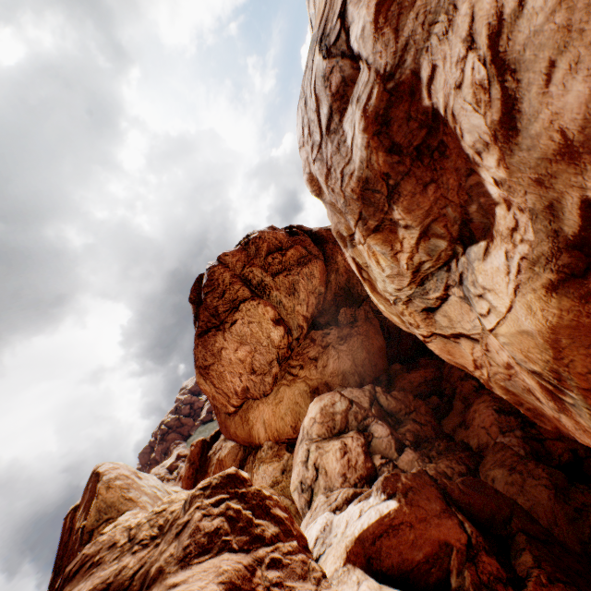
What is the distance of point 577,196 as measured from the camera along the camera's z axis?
5320 millimetres

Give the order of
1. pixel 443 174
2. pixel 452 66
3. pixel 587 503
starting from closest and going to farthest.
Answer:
1. pixel 452 66
2. pixel 443 174
3. pixel 587 503

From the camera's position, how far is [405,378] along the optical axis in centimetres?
3706

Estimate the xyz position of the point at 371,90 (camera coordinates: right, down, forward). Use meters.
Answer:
(2.25, -6.05, 8.74)

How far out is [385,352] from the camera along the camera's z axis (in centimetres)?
3909

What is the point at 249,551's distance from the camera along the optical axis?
1339 centimetres

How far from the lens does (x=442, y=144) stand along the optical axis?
25.8 feet

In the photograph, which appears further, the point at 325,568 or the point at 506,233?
the point at 325,568

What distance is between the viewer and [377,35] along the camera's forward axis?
8.12 meters

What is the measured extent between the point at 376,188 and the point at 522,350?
6.84 meters

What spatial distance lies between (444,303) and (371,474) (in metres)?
18.7

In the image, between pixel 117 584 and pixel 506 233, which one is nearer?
pixel 506 233

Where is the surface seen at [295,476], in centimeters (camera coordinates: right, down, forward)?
(4, 1481, 2423)

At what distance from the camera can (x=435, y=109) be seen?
7215 mm

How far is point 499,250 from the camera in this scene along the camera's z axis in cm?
785

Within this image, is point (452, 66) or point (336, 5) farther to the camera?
point (336, 5)

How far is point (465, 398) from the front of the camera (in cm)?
3038

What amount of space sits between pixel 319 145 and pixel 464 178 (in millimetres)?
7329

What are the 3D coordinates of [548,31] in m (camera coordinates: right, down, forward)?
(3.62, -3.76, 4.22)

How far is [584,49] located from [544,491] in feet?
75.4

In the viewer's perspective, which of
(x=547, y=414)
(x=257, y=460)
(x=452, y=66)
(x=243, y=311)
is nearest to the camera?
(x=452, y=66)

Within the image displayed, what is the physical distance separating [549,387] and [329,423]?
21.6m

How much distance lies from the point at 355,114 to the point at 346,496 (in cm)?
1943
